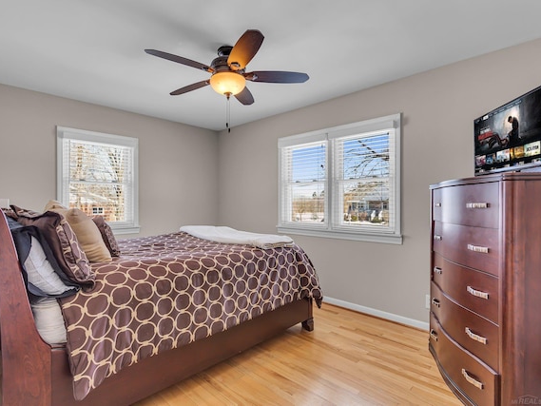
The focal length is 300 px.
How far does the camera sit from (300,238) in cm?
402

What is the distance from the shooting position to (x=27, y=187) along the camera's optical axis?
3.20m

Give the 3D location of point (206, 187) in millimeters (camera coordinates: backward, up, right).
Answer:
(-5020, 257, -1084)

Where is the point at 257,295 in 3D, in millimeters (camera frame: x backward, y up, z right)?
(-2343, -725, -107)

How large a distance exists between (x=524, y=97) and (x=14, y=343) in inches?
112

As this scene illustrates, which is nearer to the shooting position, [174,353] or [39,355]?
[39,355]

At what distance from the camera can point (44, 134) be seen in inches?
130

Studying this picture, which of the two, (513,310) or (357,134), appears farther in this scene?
(357,134)

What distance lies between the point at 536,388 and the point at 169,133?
455 cm

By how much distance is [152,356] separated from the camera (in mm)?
1754

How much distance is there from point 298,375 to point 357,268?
162 cm

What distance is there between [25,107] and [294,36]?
3.01m

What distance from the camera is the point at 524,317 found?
1419mm

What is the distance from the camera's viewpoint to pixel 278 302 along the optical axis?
2509mm

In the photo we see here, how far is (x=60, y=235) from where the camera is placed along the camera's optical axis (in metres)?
1.46

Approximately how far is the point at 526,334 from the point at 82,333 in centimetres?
209

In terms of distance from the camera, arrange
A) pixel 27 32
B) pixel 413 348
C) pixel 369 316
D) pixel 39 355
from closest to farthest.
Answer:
pixel 39 355 → pixel 27 32 → pixel 413 348 → pixel 369 316

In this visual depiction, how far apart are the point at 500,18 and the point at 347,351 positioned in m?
2.70

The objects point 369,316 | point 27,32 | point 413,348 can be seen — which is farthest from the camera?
point 369,316

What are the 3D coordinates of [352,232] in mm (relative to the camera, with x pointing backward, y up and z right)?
(-3490, -341, 942)

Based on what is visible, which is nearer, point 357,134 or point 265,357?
point 265,357

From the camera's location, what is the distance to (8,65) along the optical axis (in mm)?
2632

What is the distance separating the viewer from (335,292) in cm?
365
